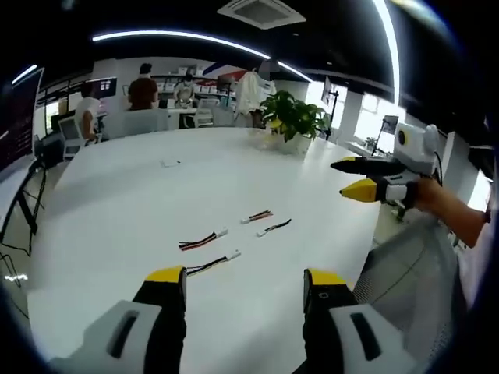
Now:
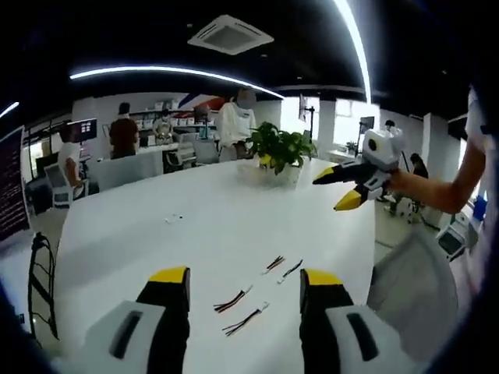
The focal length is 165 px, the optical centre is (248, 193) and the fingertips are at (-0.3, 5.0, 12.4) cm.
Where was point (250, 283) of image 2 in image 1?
[225, 227]
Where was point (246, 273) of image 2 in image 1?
[226, 219]
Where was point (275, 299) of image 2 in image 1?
[250, 251]
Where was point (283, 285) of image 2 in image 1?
[263, 239]
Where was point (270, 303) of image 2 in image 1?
[242, 253]
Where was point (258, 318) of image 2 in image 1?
[224, 265]
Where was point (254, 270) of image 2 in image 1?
[234, 218]
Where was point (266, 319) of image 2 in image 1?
[233, 268]
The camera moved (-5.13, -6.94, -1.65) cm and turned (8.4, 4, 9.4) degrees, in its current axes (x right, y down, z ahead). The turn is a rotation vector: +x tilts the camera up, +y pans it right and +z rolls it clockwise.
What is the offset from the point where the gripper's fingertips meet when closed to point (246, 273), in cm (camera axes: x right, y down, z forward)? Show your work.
Same point in image 1: (226, 219)
Lens distortion: small
Without the rotation = (226, 219) rotated by (-8.4, -4, -9.4) degrees = (220, 249)
Shift in x = 220 - 246 = -26 px
Pixels from centre = 220 - 248 = -28 px
Depth = (focal length * move right - pixels from centre * move ahead) / shift = (165 * (-5.13) - (-28) * (-1.65)) / (-26) = (-846.45 - 46.2) / (-26) = -892.65 / (-26) = 34.3 cm
Right of the camera ~ -0.3 cm
Down from the camera ~ 18.4 cm
From the fingertips = (right, down, depth) - fingertips = (-0.3, 18.4, 34.3) - (-0.3, 5.0, 12.4) = (0.0, 13.4, 21.9) cm
Is that point where the fingertips would close? no
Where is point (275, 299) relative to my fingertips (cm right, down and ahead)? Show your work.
Same point in image 1: (250, 251)
Lens distortion: too large to triangulate
Estimated depth ~ 27.0 cm
Right of the camera ~ 5.4 cm
Down from the camera ~ 20.8 cm
From the fingertips = (right, down, depth) - fingertips = (5.4, 20.8, 27.0) - (-0.3, 5.0, 12.4) = (5.7, 15.8, 14.6) cm
Is that point where the fingertips would close? no
